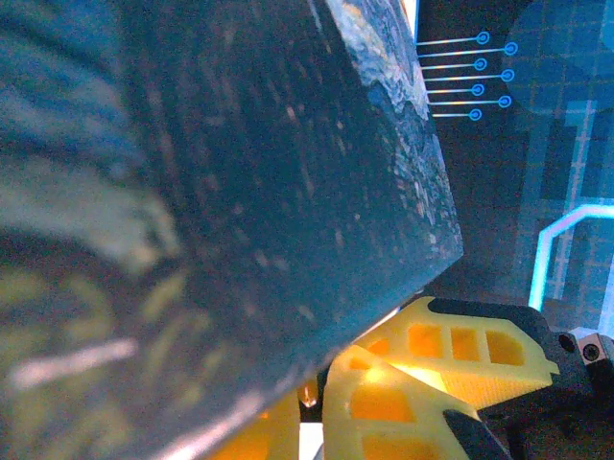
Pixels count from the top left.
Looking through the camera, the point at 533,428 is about 0.125 meters away.
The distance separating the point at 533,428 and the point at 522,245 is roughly 0.537 meters.
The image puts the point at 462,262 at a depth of 0.636 meters.
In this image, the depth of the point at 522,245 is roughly 0.590 meters.
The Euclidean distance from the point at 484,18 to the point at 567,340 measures 0.576 meters.
